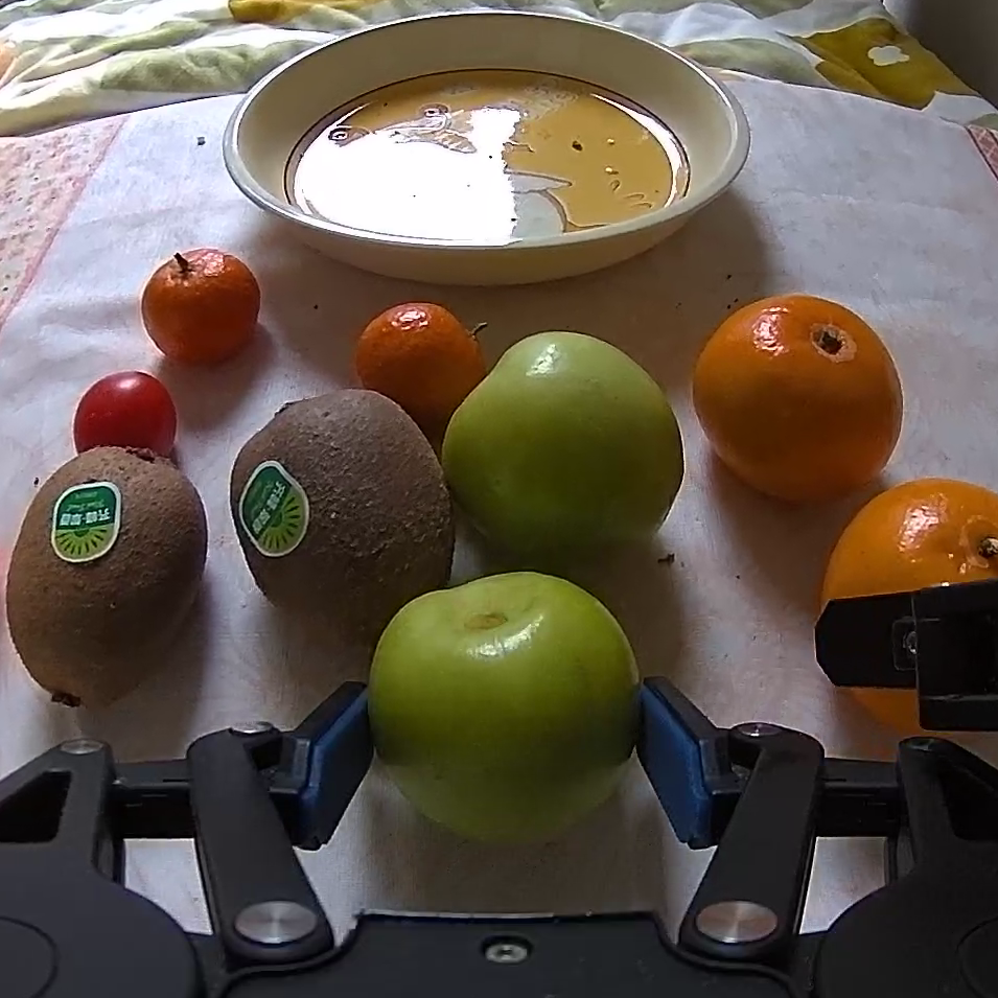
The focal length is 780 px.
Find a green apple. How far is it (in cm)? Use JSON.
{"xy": [504, 709], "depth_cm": 12.4}
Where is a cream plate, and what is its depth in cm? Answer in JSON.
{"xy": [445, 147], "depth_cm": 29.8}
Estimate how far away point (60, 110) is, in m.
0.693
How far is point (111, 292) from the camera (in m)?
0.263
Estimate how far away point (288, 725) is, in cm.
17.7
